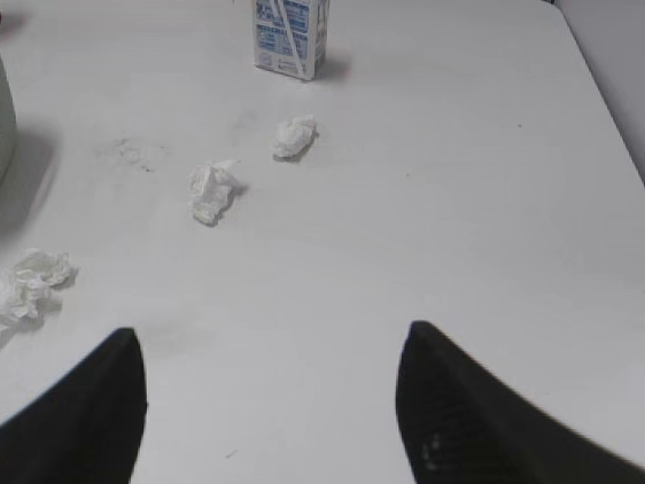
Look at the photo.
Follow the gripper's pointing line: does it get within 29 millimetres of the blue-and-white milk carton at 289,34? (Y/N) N
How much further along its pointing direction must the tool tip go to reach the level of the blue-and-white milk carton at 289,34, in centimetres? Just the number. 42.4
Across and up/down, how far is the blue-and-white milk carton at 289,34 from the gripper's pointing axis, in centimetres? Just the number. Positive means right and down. (2.1, -4.4)
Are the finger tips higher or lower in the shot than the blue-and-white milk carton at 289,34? lower
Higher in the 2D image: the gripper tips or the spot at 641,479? the gripper tips
